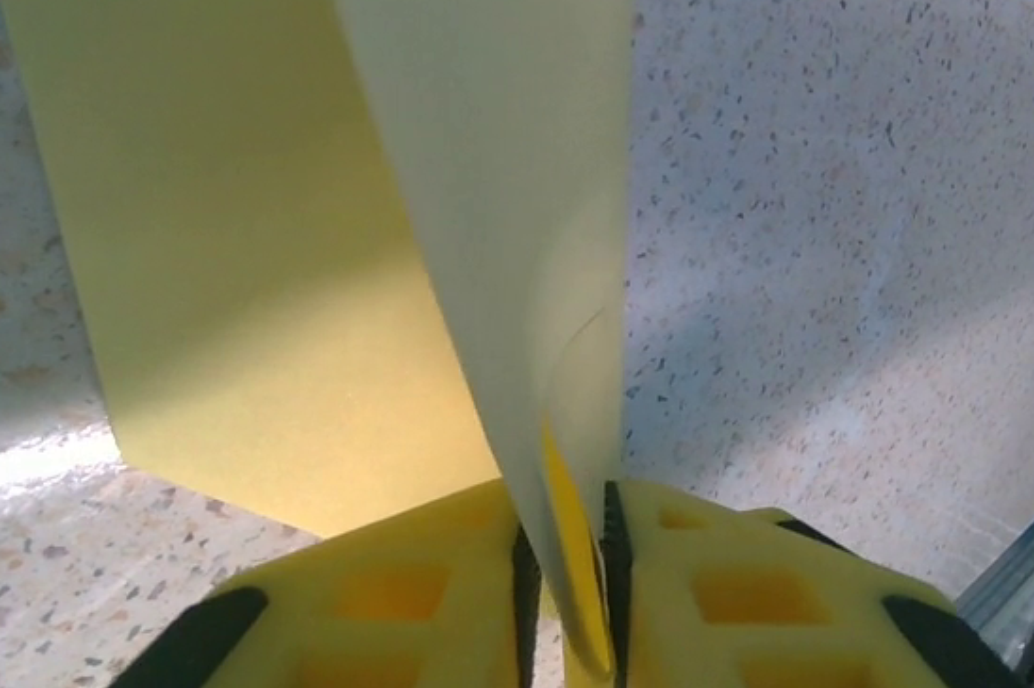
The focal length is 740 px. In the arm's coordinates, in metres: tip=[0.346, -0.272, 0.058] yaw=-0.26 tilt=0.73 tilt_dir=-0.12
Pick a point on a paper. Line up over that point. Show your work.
Paper: pixel (282, 376)
Where the gripper would land: (403, 373)
Gap right in the image ≈ -0.019 m
Gap up in the image ≈ 0.006 m
Image right, in the arm's axes = (cos(yaw), sin(yaw)) = (cos(-0.26), sin(-0.26)) = (0.966, -0.257)
Image up, in the arm's axes = (-sin(yaw), cos(yaw)) = (0.257, 0.966)
Move = gap right · image right + gap up · image up = -0.019 · (0.966, -0.257) + 0.006 · (0.257, 0.966) = (-0.017, 0.011) m
Target = tip + move = (0.346, -0.272) + (-0.017, 0.011) = (0.329, -0.261) m
Length of the move = √((-0.017)² + 0.011²) = 0.02025 m
Lined up before moving (within 0.02 m)? 0.02025 ≥ 0.02, so no
